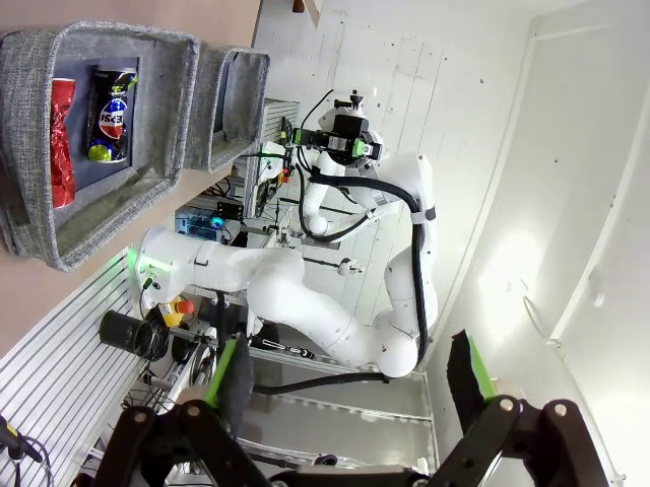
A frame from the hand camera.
Work out how far pixel [424, 433] is from the camera's viewpoint.
1. 3.15 m 2. 1.43 m 3. 0.65 m 4. 0.30 m
Answer: 1
Camera-wise, pixel [451, 125] or pixel [594, 234], which is closer?
1. pixel [451, 125] 2. pixel [594, 234]
Answer: 2
Distance from camera: which is greater, pixel [25, 151] or pixel [616, 430]?
1. pixel [25, 151] 2. pixel [616, 430]
Answer: 2
please estimate depth for pixel [643, 213]
1. 1.40 m 2. 0.54 m 3. 0.34 m 4. 0.87 m
Answer: 1
Checking: how far is pixel [346, 137] from my camera right now?
1. 0.30 m 2. 0.92 m 3. 0.63 m 4. 0.43 m
Answer: 3
how far is it pixel [451, 125] to pixel [643, 213]
1. 3.45 m 2. 2.15 m
Answer: 2
Tell me the distance between pixel [594, 234] and pixel [346, 137].
1. 1.95 m 2. 3.12 m
Answer: 1
